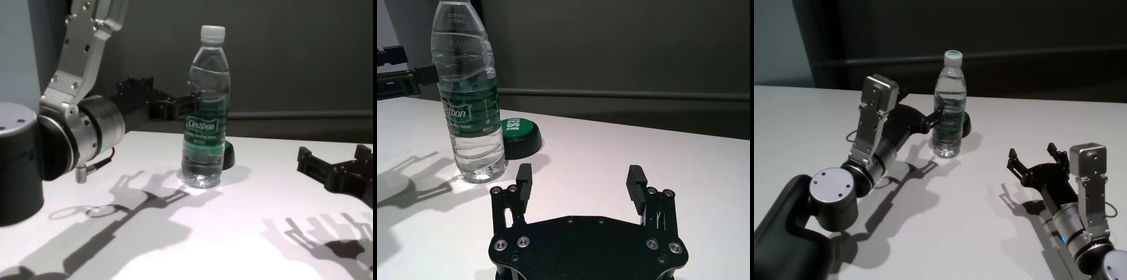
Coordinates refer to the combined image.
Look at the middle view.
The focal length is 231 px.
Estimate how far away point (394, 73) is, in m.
0.202
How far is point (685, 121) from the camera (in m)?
0.934
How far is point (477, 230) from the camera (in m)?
0.236
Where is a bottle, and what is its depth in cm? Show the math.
Pixel: (469, 99)
Endpoints: (440, 96), (497, 84)
Apparent size = sqrt((497 - 440)^2 + (96 - 84)^2) = 58 px
Physical size ≈ 6.1 cm
Depth = focal length * physical size / apparent size = 231 * 6.1 / 58 = 24.3 cm
